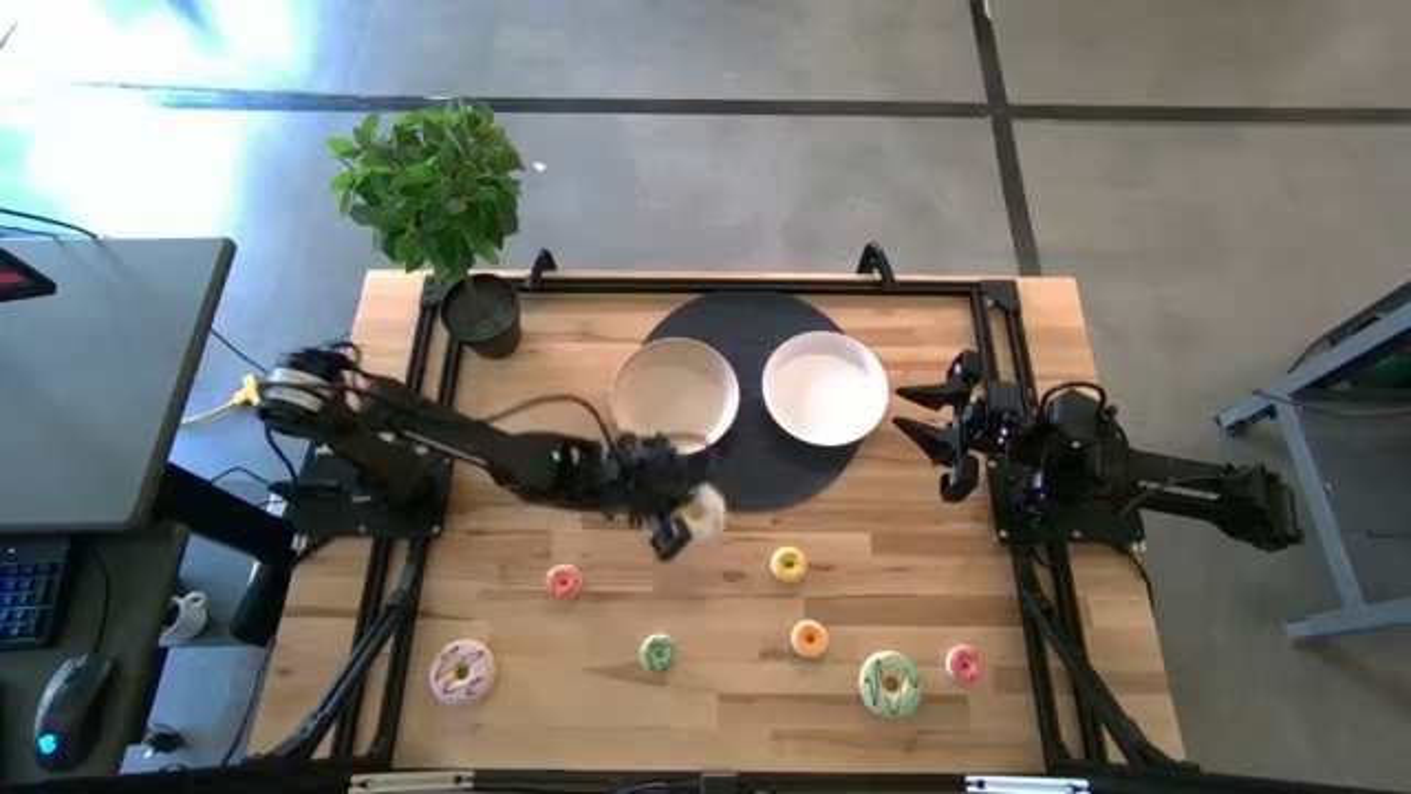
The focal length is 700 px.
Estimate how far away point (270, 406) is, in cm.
66.1
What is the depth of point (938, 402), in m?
0.884
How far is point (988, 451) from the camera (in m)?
0.856
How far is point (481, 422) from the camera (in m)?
0.739
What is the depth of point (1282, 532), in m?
0.834
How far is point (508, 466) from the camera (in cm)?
74.6
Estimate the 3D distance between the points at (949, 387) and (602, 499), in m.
0.440
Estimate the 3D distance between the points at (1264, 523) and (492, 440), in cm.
90.6
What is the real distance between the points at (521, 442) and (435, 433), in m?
0.093
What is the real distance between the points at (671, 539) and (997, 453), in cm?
41.1
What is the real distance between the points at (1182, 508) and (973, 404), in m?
0.305
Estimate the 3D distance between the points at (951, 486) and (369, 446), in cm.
68.2
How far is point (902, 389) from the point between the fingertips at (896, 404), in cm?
2.2
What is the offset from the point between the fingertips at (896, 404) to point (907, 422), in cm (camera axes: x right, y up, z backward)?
0.8, -2.1, 1.8
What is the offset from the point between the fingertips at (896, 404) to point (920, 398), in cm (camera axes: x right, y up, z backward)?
3.5, 0.8, -1.6
